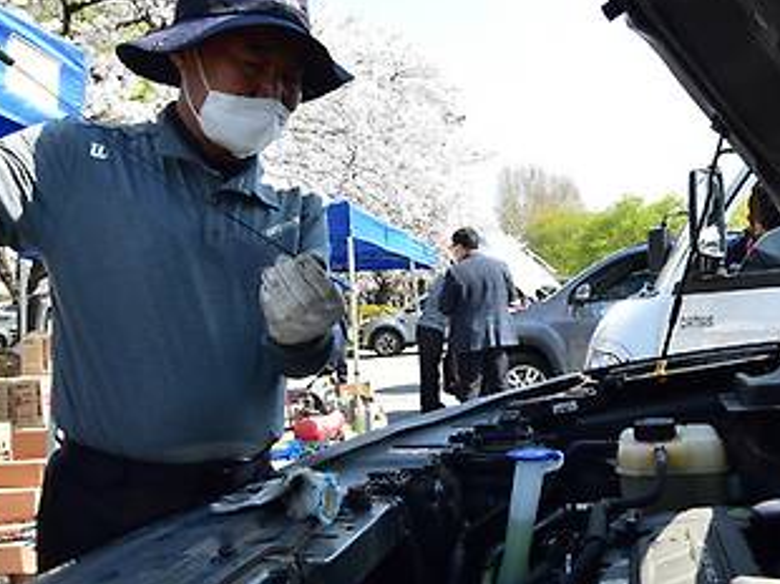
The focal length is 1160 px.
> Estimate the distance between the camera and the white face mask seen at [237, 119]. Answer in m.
1.86
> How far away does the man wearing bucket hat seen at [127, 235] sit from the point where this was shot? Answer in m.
1.78
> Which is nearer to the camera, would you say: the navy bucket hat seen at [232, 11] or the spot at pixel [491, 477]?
navy bucket hat seen at [232, 11]
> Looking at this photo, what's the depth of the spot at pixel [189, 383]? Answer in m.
1.79
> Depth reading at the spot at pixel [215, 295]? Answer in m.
1.83
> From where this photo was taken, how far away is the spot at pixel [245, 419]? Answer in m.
1.85
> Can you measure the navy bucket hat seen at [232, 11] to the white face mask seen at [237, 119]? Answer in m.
0.17
